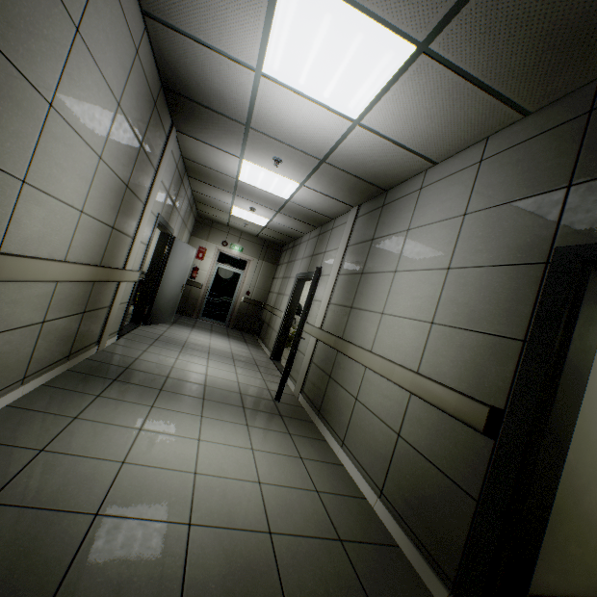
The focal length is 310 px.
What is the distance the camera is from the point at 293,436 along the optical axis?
3473 mm

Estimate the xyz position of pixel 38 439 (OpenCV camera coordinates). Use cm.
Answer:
(-178, 97, 213)

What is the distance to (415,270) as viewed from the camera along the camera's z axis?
306 centimetres

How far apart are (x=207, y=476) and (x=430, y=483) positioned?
1.61 meters

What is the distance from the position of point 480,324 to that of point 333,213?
4110 millimetres

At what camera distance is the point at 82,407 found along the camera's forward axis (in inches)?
106

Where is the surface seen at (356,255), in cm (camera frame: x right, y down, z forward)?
(86, -64, 455)

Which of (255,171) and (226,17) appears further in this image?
(255,171)

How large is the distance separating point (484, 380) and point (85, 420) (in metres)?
3.03

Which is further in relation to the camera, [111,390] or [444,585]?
[111,390]

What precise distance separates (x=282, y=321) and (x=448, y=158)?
5.13m

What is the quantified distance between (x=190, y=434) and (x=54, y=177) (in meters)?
2.28

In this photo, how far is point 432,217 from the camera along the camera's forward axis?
3.06 meters

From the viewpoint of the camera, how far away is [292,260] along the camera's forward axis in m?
8.75

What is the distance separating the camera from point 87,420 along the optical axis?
2537mm

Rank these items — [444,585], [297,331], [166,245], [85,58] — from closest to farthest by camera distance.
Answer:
[444,585] → [85,58] → [297,331] → [166,245]

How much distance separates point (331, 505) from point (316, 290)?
3857 mm

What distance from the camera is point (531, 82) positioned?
2.03 metres

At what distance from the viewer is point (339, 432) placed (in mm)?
3481

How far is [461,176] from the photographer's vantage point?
2.83 metres

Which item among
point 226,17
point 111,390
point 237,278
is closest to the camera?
point 226,17

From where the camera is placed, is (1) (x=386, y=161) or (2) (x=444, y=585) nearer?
(2) (x=444, y=585)

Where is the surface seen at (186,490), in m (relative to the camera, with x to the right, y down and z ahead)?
(-0.75, 1.29, 2.08)
